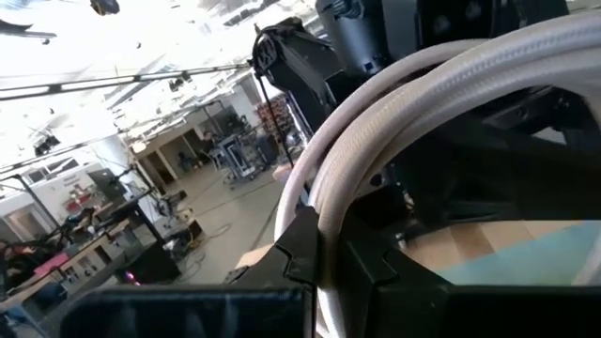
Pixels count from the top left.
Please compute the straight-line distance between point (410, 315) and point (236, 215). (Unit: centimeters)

455.1

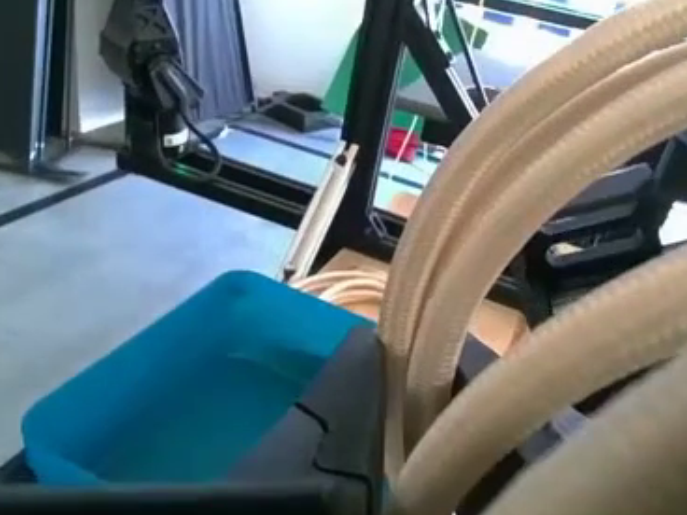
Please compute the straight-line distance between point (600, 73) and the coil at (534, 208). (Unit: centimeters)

2.1

